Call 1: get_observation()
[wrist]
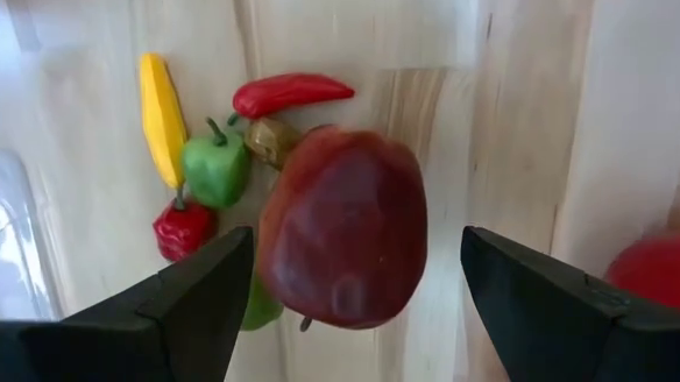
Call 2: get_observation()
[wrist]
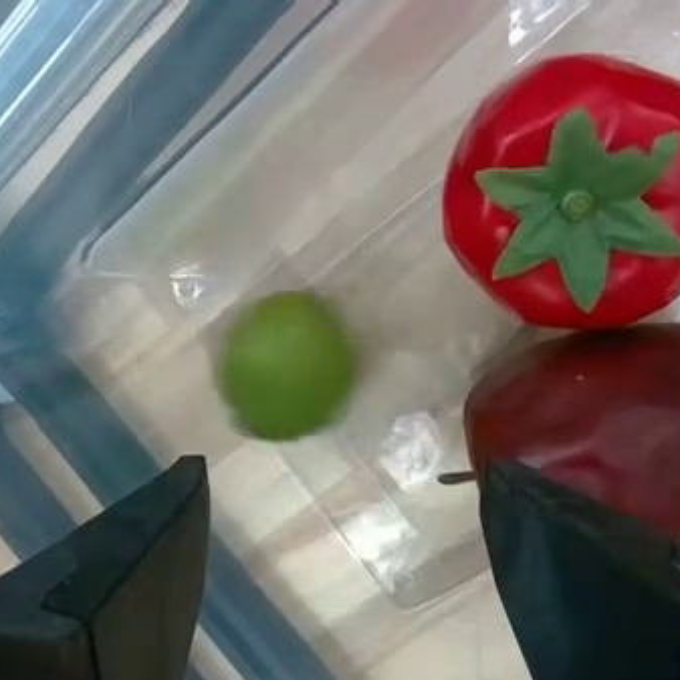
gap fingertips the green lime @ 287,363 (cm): 10.3
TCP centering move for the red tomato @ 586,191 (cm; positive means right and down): 5.8, -4.3
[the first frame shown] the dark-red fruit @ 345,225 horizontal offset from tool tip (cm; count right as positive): -0.3
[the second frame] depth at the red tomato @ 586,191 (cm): 15.0
